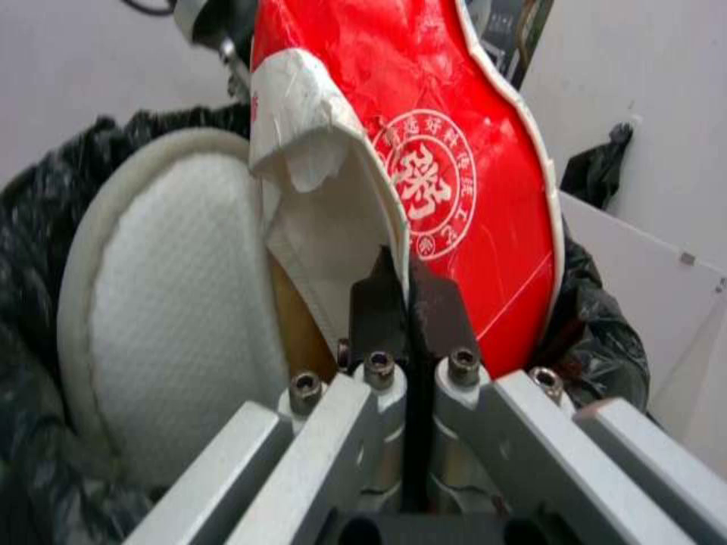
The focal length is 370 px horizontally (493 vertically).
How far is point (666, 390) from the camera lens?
111.4 cm

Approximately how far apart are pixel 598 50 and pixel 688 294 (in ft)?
3.052

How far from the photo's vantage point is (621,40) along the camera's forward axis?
4.743 ft

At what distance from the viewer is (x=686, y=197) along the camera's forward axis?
1147 mm

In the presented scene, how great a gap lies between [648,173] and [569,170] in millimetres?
260

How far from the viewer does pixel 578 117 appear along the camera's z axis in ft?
5.191

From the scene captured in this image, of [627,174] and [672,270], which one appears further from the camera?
[627,174]

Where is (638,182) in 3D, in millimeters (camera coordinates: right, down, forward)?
(971, -244, 1299)

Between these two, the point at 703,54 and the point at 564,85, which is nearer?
the point at 703,54

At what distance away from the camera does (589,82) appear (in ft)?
5.115

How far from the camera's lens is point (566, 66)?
5.547 feet

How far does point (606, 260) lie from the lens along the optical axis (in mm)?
916

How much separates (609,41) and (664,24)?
20.8cm

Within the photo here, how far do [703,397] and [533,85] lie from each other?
1267mm

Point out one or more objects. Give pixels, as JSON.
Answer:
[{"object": "slipper", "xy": [175, 288]}, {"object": "wrapper", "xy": [453, 151]}]

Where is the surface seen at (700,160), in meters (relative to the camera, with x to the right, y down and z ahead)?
(1.032, -0.263, 1.130)

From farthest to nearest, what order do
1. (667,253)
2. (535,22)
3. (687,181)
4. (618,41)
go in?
(535,22), (618,41), (687,181), (667,253)

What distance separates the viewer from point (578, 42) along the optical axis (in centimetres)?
164.0
